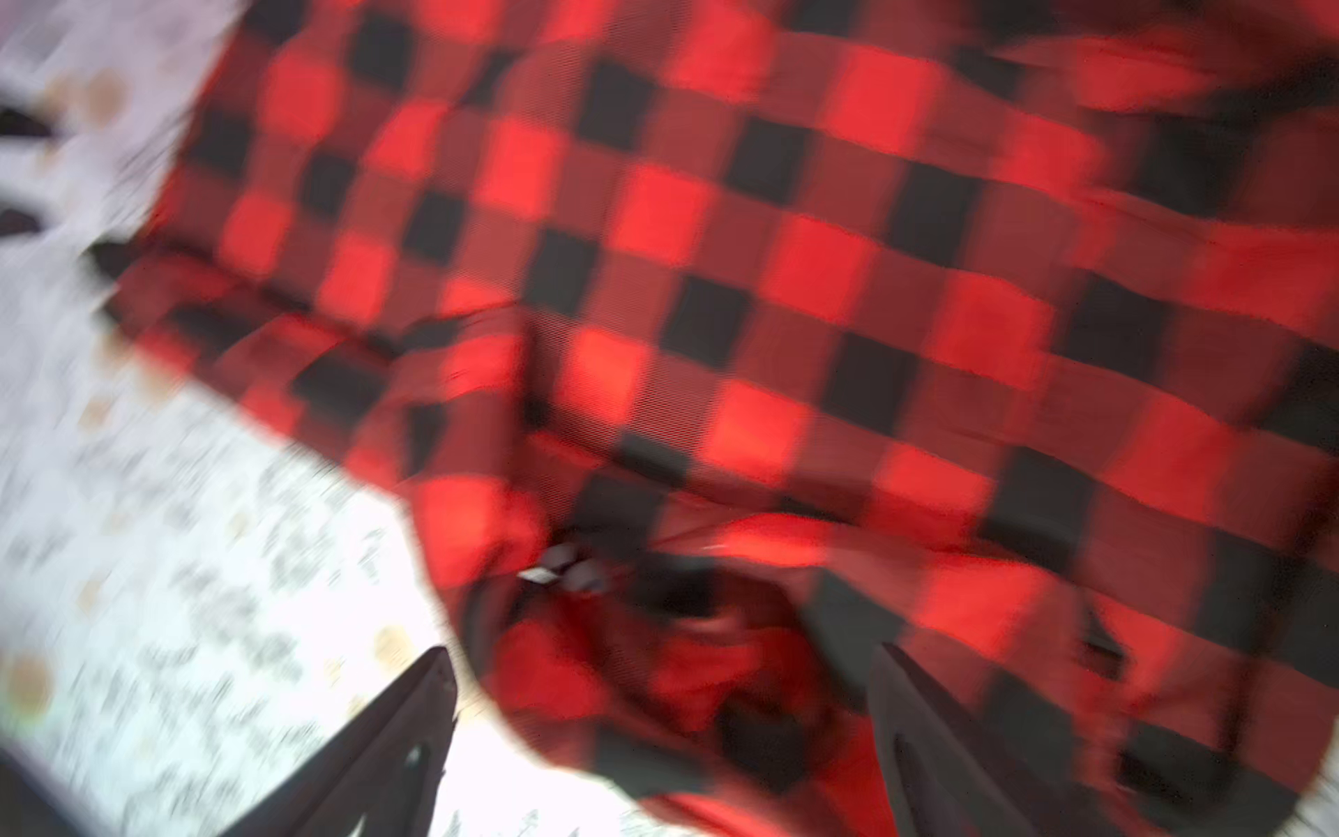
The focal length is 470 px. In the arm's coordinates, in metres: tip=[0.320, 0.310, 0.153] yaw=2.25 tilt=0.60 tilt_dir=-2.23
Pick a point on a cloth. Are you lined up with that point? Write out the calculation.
Cloth: at (844, 309)
Spot straight below the gripper: (696, 564)
Error right in the image ≈ 0.069 m
Error up in the image ≈ 0.108 m
Image right, in the arm's axes = (cos(yaw), sin(yaw)) = (cos(2.25), sin(2.25)) = (-0.628, 0.778)
Image up, in the arm's axes = (-sin(yaw), cos(yaw)) = (-0.778, -0.628)
Move = error right × image right + error up × image up = 0.069 × (-0.628, 0.778) + 0.108 × (-0.778, -0.628) = (-0.127, -0.014) m
Target = tip + move = (0.320, 0.310) + (-0.127, -0.014) = (0.193, 0.296) m
Distance to move = √((-0.127)² + (-0.014)²) = 0.128 m
Lined up (within 0.02 m)? 0.128 ≥ 0.02, so no
